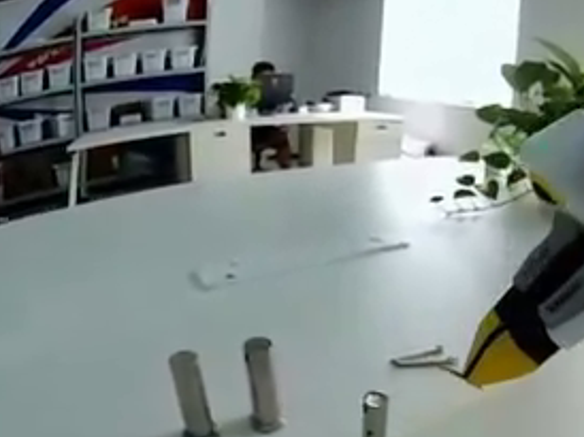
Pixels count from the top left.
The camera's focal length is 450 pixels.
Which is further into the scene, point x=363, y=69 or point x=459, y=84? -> point x=363, y=69
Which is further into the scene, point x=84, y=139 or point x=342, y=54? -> point x=342, y=54
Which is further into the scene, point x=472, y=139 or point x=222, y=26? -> point x=222, y=26
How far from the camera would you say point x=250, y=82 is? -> about 3.35 m
